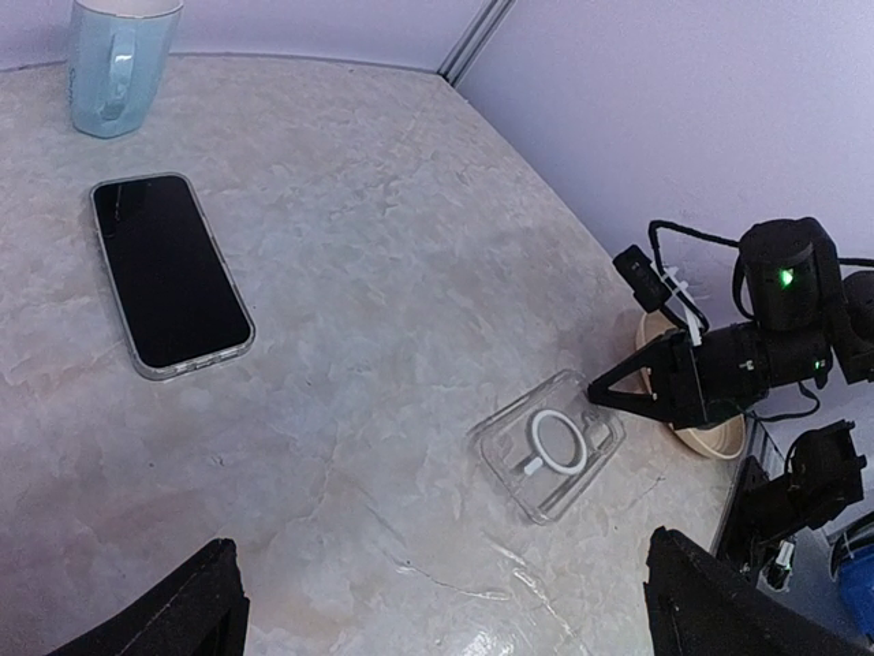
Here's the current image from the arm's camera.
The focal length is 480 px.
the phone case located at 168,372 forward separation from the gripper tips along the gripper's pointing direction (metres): 0.13
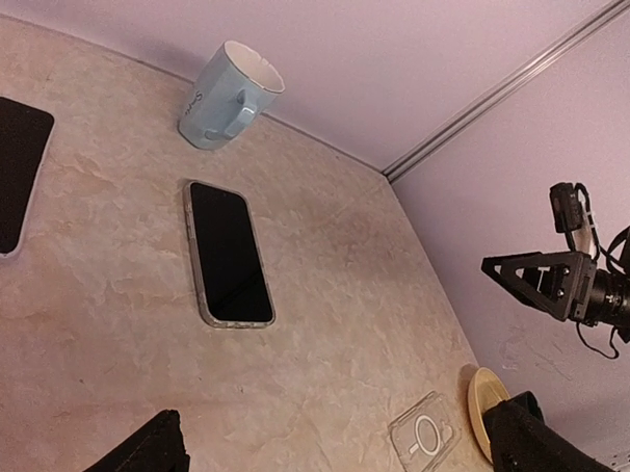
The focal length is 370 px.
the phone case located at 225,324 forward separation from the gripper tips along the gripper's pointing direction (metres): 0.17
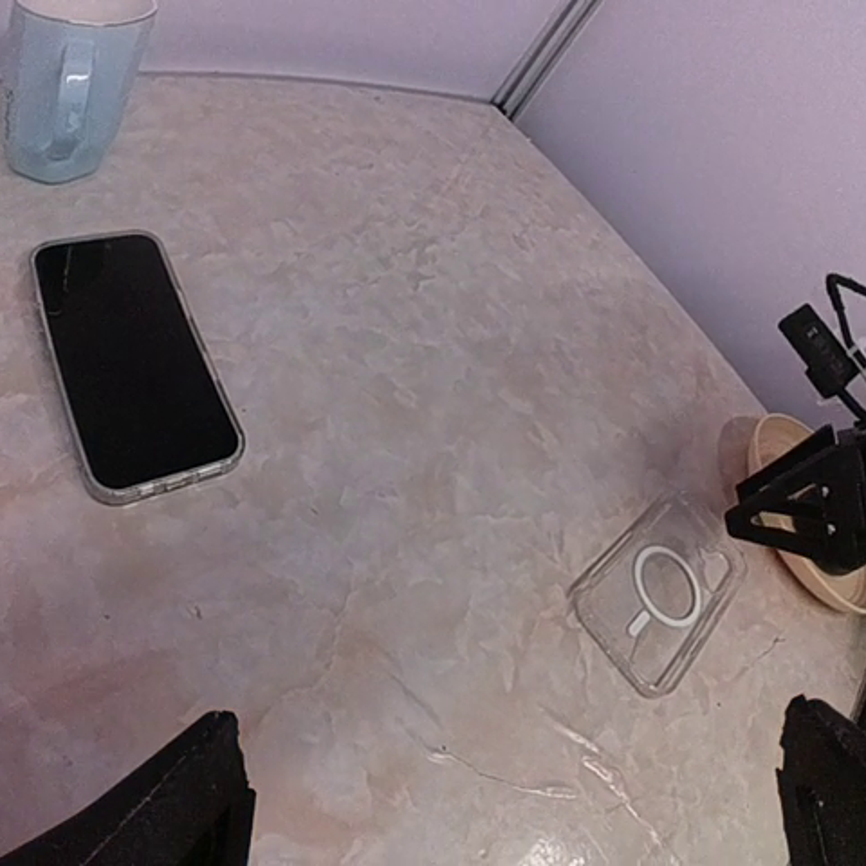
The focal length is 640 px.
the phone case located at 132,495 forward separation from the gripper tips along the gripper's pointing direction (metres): 0.13
